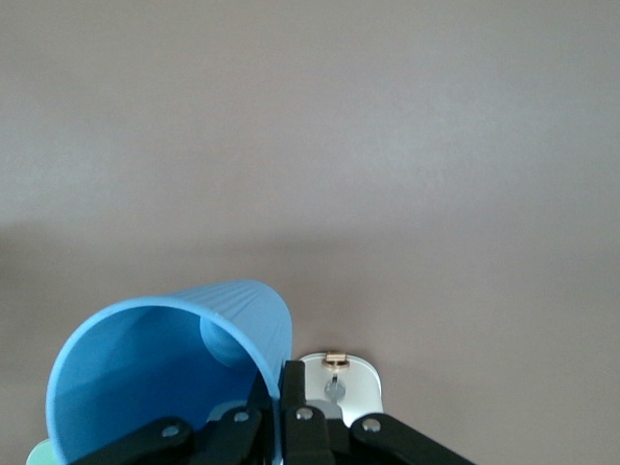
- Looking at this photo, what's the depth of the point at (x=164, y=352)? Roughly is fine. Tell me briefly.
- The distance between the lens and the point at (x=164, y=352) is 20 centimeters.
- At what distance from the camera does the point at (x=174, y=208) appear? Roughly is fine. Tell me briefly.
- The point at (x=174, y=208) appears at a camera distance of 60 centimeters.
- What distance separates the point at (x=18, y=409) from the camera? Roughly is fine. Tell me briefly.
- From the viewpoint of this photo, the point at (x=18, y=409) is 67 centimeters away.
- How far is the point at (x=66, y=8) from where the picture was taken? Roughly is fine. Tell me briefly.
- The point at (x=66, y=8) sits 58 centimeters from the camera.
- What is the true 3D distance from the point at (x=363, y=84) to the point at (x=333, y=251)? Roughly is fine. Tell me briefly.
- As the crow flies, the point at (x=363, y=84) to the point at (x=333, y=251) is 24 centimeters.
